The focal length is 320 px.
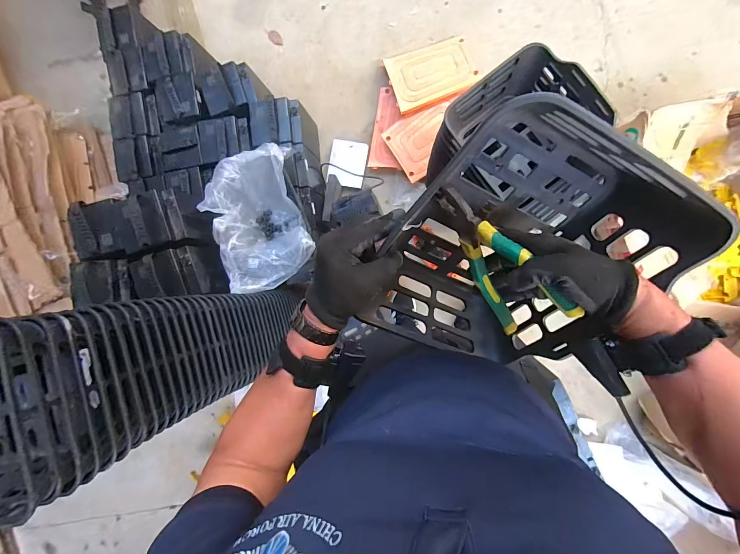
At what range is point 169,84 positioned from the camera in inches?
40.49

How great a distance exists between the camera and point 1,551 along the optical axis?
1.031 m

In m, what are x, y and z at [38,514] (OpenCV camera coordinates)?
(-1.163, 0.836, 1.124)

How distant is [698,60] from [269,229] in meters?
1.539

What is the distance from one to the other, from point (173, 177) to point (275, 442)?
3.685ft

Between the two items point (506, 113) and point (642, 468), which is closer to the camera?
point (506, 113)

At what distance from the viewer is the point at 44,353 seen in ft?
1.459

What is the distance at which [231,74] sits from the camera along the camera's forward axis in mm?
1033

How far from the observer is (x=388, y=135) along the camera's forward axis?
1.228m

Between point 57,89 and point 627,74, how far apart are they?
1991mm

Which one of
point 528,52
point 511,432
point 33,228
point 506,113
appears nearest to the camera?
point 511,432

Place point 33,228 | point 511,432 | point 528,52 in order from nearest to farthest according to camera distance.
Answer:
point 511,432
point 528,52
point 33,228

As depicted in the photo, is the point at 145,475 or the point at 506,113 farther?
the point at 145,475

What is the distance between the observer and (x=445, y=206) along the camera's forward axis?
15.14 inches

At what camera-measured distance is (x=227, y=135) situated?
1.104m

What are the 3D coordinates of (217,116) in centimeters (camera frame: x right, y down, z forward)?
(-51.2, -54.0, 107.7)

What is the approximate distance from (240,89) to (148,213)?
508 mm

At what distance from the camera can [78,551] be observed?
3.942ft

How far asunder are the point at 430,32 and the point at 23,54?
4.446ft

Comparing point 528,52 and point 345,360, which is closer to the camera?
point 345,360

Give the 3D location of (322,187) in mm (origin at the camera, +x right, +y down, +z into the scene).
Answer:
(-197, -372, 1336)

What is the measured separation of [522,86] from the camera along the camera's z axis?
26.70 inches

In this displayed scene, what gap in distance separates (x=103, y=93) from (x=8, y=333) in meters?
1.197
